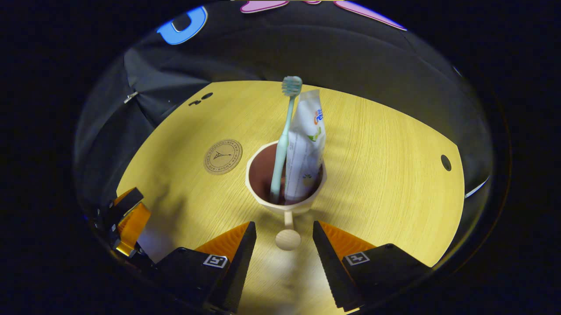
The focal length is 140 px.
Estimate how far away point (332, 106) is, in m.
0.31
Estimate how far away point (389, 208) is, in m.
0.16
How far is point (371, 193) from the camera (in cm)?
18.5
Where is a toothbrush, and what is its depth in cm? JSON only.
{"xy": [292, 81], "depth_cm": 10.5}
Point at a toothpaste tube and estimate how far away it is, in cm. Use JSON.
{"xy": [307, 131], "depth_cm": 9.9}
